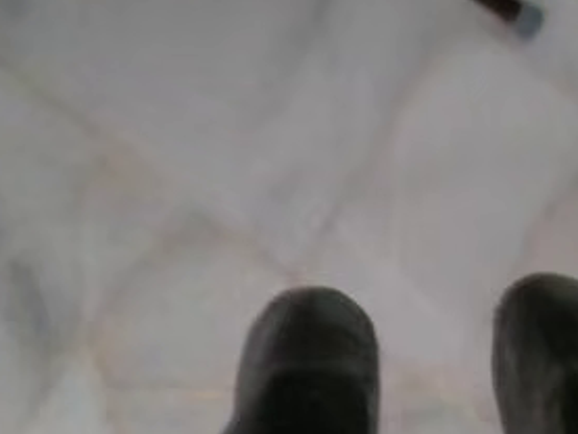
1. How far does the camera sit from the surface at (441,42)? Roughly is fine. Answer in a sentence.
The distance between the lens and the surface at (441,42) is 0.69m.
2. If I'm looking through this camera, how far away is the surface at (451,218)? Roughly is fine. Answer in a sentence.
The z-distance from the camera to the surface at (451,218) is 0.66m.
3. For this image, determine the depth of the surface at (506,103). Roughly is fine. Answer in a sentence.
In camera coordinates, the surface at (506,103) has a depth of 0.67m.
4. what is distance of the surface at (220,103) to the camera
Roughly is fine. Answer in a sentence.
The distance between the lens and the surface at (220,103) is 0.72m.
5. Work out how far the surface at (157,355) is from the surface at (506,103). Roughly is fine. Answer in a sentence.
The Euclidean distance from the surface at (157,355) to the surface at (506,103) measures 0.34m.
